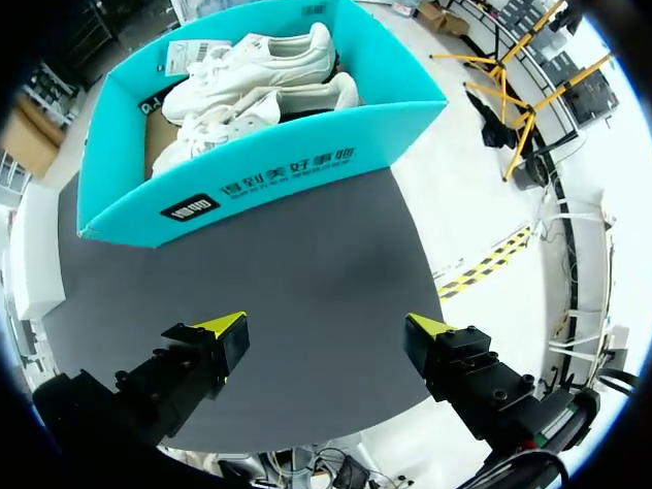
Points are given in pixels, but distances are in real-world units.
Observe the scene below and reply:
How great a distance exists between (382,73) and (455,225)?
3.790ft

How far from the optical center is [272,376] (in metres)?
0.268

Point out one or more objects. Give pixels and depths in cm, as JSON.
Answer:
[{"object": "shoes", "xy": [255, 69], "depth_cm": 20.8}, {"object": "shoebox", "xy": [265, 183], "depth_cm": 22.1}]

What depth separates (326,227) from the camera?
0.292 m

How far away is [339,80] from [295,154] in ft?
0.328

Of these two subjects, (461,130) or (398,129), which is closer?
(398,129)

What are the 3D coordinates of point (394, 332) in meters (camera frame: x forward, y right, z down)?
(0.290, 0.100, 0.129)

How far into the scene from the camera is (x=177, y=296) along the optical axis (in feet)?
0.868

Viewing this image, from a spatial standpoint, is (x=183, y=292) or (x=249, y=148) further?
(x=183, y=292)

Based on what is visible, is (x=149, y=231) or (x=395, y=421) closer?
(x=149, y=231)

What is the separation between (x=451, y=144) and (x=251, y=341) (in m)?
1.536

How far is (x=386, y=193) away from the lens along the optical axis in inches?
11.98

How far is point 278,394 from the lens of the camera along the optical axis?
0.266 meters

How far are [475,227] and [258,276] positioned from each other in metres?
1.359

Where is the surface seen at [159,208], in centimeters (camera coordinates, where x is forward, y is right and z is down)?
(16.7, -16.3, -3.4)

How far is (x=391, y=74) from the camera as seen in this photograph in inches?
8.09

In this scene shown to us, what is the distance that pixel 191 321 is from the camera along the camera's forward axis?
0.865ft

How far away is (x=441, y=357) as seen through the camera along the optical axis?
6.9cm
